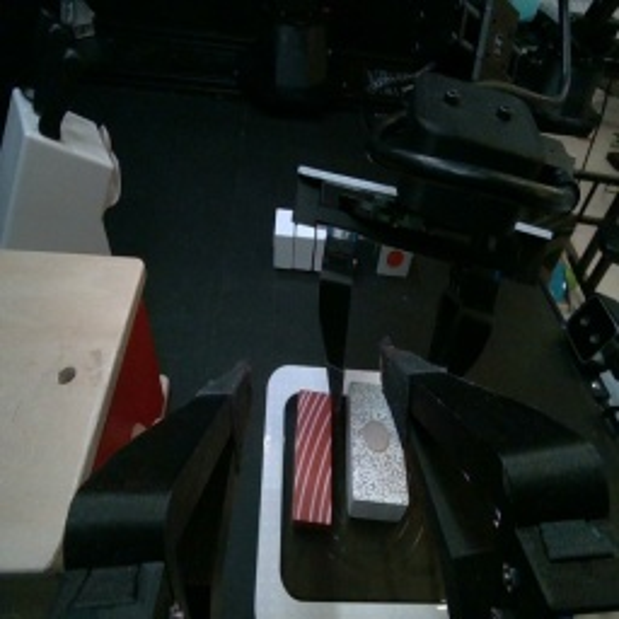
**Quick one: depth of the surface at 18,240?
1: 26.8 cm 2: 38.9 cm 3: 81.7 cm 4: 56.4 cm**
1

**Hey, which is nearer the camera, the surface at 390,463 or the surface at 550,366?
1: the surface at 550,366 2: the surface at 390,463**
2

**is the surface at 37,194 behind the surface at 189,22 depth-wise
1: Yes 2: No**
2

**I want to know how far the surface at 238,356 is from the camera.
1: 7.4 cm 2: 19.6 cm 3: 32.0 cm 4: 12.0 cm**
3

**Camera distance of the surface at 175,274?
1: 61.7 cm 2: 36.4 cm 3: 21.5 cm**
2

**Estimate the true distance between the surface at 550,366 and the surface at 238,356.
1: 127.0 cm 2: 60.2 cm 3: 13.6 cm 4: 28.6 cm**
4

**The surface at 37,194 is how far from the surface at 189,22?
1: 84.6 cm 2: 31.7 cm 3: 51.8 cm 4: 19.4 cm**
3

